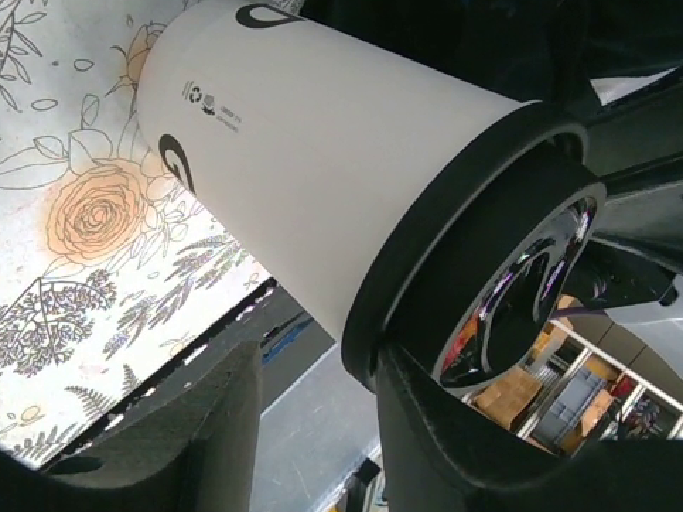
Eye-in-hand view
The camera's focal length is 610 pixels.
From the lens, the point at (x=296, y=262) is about 6.1 inches away.
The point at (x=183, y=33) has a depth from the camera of 7.1 inches.
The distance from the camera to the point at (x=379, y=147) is 5.5 inches.
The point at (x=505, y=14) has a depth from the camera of 7.6 inches.
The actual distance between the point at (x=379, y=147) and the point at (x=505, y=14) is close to 3.3 inches.
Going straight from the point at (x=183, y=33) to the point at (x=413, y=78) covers 2.9 inches.
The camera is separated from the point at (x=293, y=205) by 6.0 inches.
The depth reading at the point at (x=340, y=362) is 19.0 inches.
